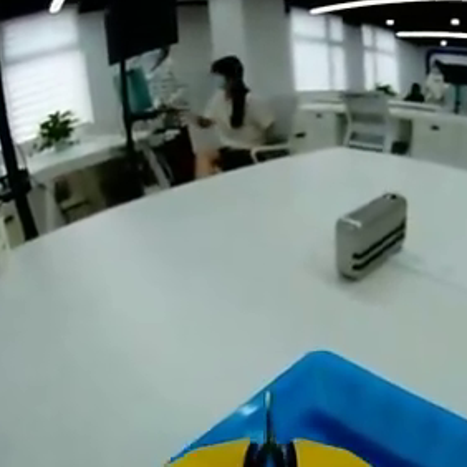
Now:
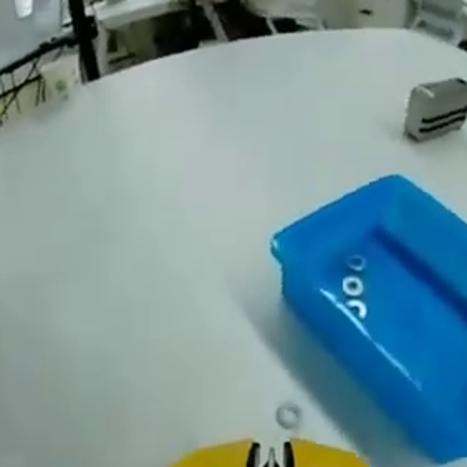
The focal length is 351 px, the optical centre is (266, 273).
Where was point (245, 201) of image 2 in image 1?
[161, 396]
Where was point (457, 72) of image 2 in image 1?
[388, 184]
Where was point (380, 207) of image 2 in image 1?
[311, 389]
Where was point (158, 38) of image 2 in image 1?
[104, 185]
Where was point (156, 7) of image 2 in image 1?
[98, 154]
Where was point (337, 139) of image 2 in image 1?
[263, 300]
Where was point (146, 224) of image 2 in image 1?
[59, 427]
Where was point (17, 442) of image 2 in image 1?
out of view
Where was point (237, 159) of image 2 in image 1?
[154, 342]
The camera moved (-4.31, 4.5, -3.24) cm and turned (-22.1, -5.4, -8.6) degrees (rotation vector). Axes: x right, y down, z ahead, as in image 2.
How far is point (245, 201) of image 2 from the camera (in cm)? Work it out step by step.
In image 1: (161, 396)
Lens distortion: too large to triangulate
Depth ≈ 30.3 cm
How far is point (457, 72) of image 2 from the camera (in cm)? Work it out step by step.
In image 1: (388, 184)
Lens distortion: too large to triangulate
Depth ≈ 58.1 cm
